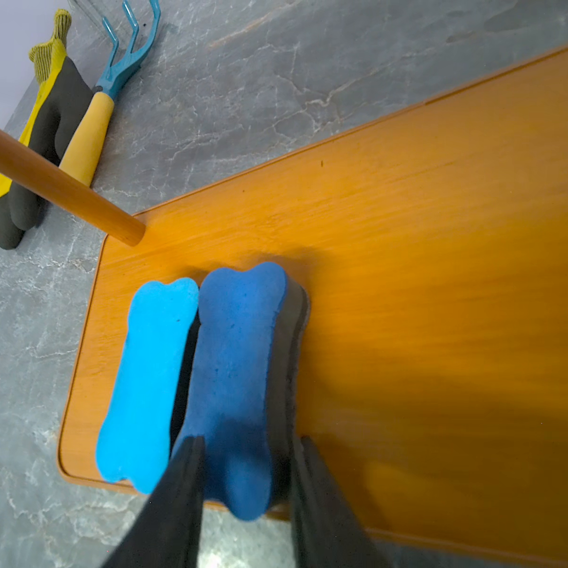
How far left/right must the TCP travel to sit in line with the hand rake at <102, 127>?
12.1 cm to the left

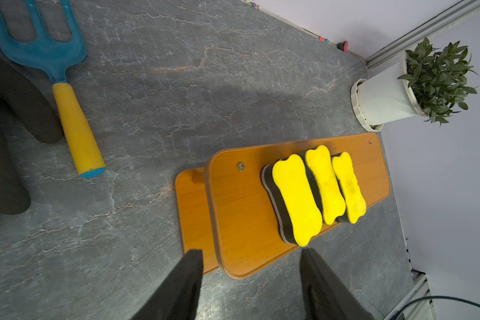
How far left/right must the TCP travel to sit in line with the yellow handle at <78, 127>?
18.5 cm to the left

